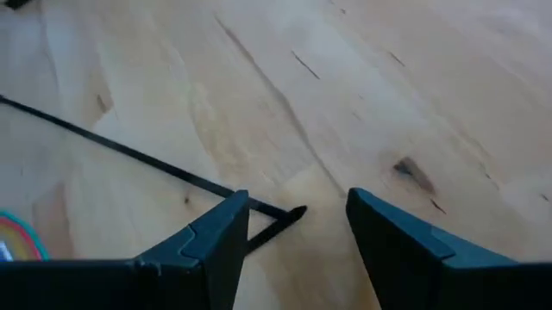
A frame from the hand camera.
Figure out whether the black ziptie at (147, 159) lies left or right of the hand. Left.
How far ahead of the fingertips is the black ziptie at (147, 159), measured along the gripper's pointing direction (m)? Approximately 0.046 m.
